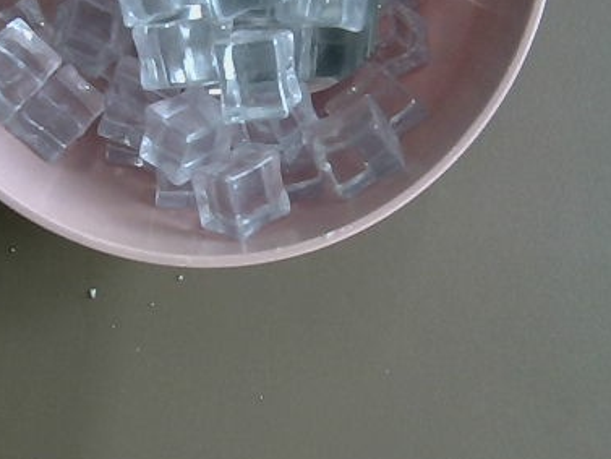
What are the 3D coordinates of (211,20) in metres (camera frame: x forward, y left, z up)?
(0.222, 0.028, 0.063)

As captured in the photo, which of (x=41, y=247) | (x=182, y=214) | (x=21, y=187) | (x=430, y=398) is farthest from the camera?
(x=430, y=398)

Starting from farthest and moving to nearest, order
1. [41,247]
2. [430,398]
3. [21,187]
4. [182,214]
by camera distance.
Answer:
[430,398], [41,247], [182,214], [21,187]

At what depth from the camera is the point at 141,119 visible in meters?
0.248

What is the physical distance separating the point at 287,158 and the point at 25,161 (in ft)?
0.281

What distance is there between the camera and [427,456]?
0.333m

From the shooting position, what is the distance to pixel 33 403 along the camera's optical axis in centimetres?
31.3

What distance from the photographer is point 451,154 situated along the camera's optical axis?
0.729 ft

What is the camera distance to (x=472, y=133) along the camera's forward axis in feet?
0.731

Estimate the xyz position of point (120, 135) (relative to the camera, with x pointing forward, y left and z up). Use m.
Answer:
(0.260, 0.065, 0.033)

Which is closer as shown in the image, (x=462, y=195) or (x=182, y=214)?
(x=182, y=214)

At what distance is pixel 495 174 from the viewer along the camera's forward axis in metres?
0.324

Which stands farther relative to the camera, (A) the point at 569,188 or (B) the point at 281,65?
(A) the point at 569,188

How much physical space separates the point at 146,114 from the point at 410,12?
106 mm

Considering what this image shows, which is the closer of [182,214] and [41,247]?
[182,214]

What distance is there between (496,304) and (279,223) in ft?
0.429

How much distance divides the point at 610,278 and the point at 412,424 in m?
0.105

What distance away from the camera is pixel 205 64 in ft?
0.738

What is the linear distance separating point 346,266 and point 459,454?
97mm

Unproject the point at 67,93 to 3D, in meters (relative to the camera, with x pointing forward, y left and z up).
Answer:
(0.246, 0.080, 0.046)

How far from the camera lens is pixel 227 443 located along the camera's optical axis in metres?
0.324

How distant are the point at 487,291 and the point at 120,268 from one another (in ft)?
0.513

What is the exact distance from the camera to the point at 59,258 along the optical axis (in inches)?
12.18
